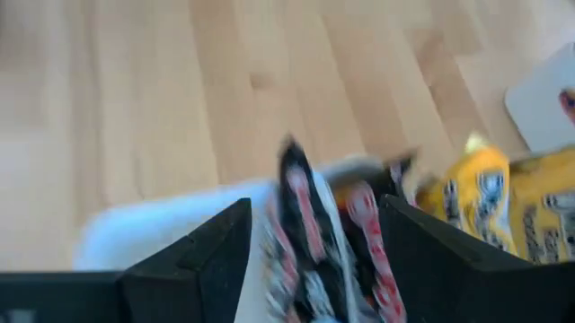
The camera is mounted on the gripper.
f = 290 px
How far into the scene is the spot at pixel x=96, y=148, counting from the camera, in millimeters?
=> 251 mm.
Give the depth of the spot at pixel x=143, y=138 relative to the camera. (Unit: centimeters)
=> 25.8 cm.
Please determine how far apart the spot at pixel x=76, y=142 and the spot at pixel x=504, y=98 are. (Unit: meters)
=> 0.428 m.
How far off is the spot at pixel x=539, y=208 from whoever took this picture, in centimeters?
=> 19.1 cm.
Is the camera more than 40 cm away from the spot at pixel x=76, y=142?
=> No.
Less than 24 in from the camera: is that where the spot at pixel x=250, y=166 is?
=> Yes.
